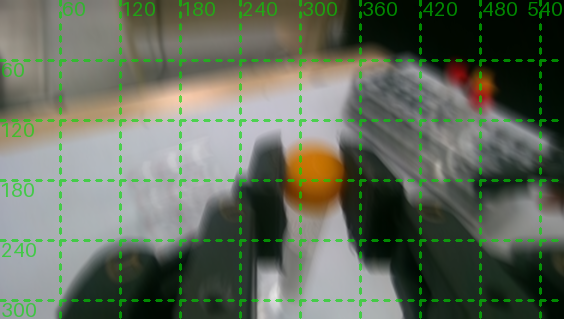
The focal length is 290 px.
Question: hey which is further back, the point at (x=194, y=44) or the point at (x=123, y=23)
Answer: the point at (x=194, y=44)

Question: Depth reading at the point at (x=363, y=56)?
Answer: 0.71 meters

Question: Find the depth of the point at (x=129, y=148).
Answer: 0.36 meters

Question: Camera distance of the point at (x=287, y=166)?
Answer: 0.10 meters

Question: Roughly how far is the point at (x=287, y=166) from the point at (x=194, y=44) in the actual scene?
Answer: 2.26 meters

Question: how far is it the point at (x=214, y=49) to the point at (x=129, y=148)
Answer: 1.90 meters

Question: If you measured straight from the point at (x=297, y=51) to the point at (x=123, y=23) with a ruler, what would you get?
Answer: 1.10 meters

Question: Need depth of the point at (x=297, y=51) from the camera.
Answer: 2.03 meters

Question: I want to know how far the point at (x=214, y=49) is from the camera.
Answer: 2.08 meters

